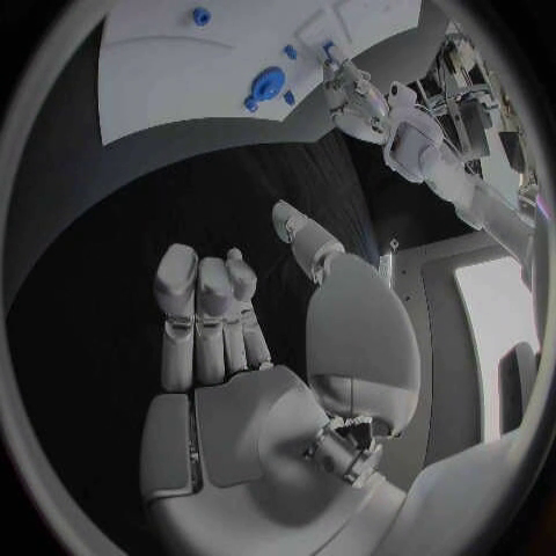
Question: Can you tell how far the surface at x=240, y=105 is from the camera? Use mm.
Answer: 216 mm.

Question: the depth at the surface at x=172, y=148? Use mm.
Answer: 210 mm.

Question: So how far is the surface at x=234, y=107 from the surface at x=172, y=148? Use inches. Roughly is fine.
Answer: 5 in.

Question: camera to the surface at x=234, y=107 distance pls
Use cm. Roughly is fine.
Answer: 21 cm.

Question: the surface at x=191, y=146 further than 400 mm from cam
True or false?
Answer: False.

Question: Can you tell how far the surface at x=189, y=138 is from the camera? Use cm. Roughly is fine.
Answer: 22 cm.

